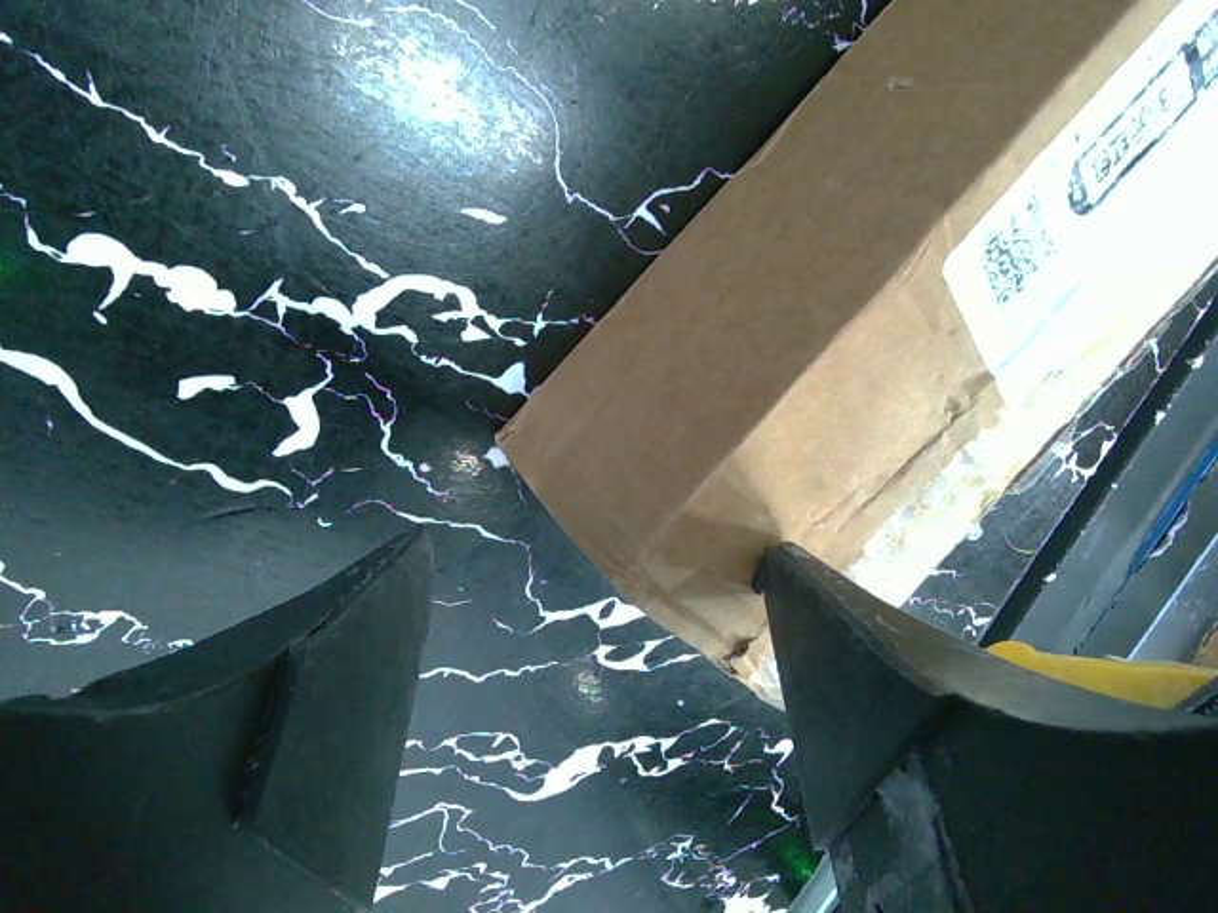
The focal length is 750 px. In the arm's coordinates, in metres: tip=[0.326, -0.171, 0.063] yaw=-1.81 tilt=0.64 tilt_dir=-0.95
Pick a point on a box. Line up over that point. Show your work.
Box: pixel (971, 223)
Where the gripper would land: (602, 559)
Offset right in the picture ≈ 0.059 m
Offset up in the picture ≈ 0.066 m
Picture right, in the arm's axes = (cos(yaw), sin(yaw)) = (cos(-1.81), sin(-1.81)) = (-0.237, -0.972)
Picture up, in the arm's axes = (-sin(yaw), cos(yaw)) = (0.972, -0.237)
Move = offset right × picture right + offset up × picture up = 0.059 × (-0.237, -0.972) + 0.066 × (0.972, -0.237) = (0.050, -0.073) m
New position = tip + move = (0.326, -0.171) + (0.050, -0.073) = (0.376, -0.244) m
Distance to move = √(0.050² + (-0.073)²) = 0.088 m
Lined up before moving (within 0.02 m)? 0.088 ≥ 0.02, so no
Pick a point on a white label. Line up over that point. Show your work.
White label: pixel (1100, 236)
Where the gripper would land: (602, 559)
Offset right in the picture ≈ 0.094 m
Offset up in the picture ≈ 0.063 m
Picture right, in the arm's axes = (cos(yaw), sin(yaw)) = (cos(-1.81), sin(-1.81)) = (-0.237, -0.972)
Picture up, in the arm's axes = (-sin(yaw), cos(yaw)) = (0.972, -0.237)
Move = offset right × picture right + offset up × picture up = 0.094 × (-0.237, -0.972) + 0.063 × (0.972, -0.237) = (0.039, -0.106) m
New position = tip + move = (0.326, -0.171) + (0.039, -0.106) = (0.365, -0.277) m
Distance to move = √(0.039² + (-0.106)²) = 0.113 m
Lined up before moving (within 0.02 m)? 0.113 ≥ 0.02, so no
